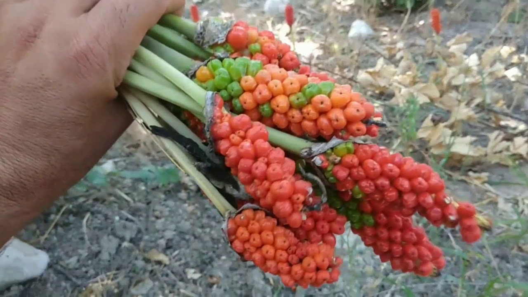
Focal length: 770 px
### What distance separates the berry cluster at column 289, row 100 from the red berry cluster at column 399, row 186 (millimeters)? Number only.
74

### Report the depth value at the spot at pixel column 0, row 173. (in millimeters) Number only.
445

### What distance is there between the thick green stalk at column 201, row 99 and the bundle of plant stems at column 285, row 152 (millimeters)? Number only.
55

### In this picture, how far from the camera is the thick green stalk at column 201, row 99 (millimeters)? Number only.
426

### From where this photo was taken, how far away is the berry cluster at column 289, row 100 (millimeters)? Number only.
410

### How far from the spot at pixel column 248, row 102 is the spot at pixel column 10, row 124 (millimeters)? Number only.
142

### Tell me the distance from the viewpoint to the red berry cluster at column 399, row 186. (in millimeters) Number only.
390

